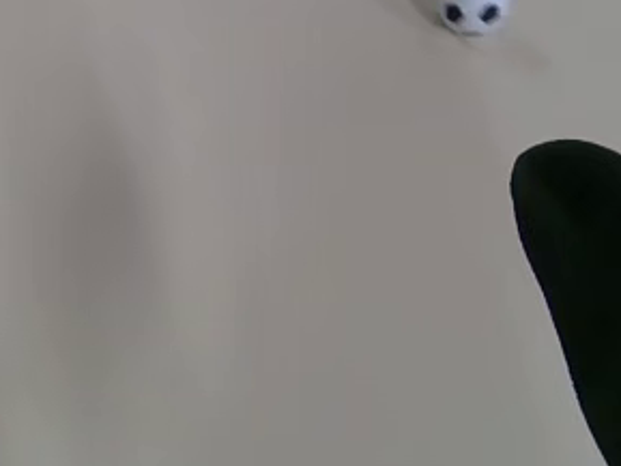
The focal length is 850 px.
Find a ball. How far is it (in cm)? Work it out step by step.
Position in the image: (471, 1)
Edges: (432, 2), (510, 2)
Apparent span = 510 - 432 = 78 px
Real span ≈ 2.4 cm
Distance from the camera = focal length × real span / apparent span = 850 × 2.4 / 78 = 26.2 cm
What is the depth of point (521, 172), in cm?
10.1
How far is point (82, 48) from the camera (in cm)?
23.1
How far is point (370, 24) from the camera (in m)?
0.274
